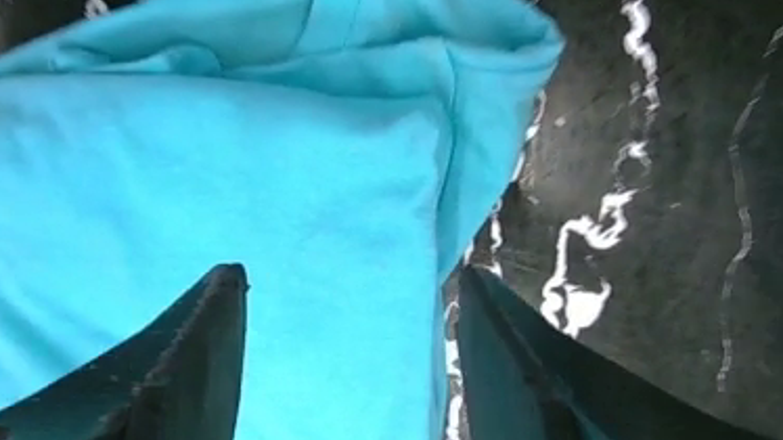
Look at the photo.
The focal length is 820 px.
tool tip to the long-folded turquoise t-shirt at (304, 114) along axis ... 11 cm
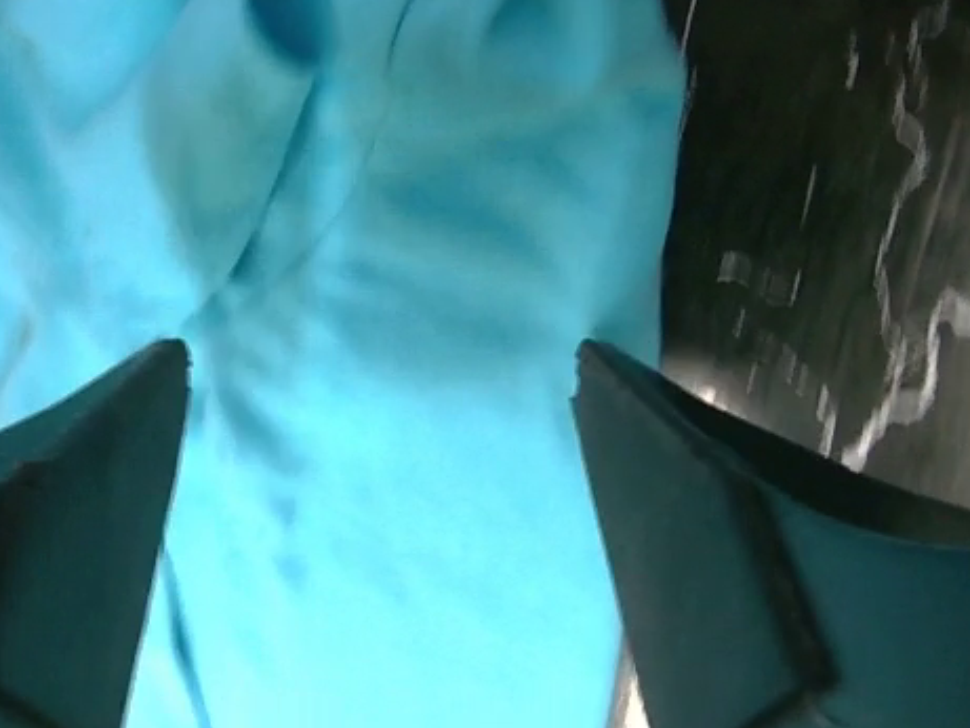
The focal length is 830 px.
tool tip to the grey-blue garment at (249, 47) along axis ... 4 cm
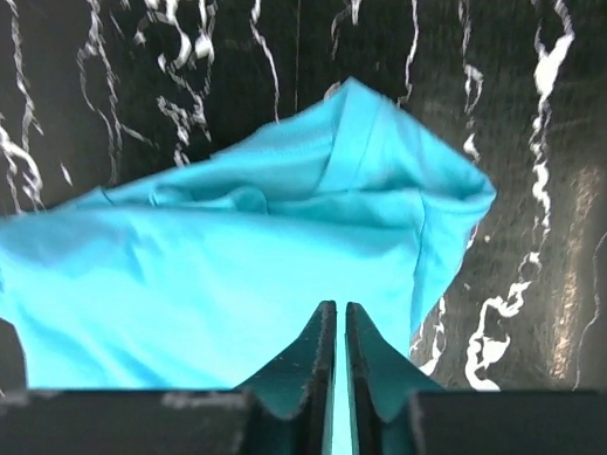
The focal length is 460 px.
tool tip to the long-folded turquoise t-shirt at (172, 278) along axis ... 6 cm
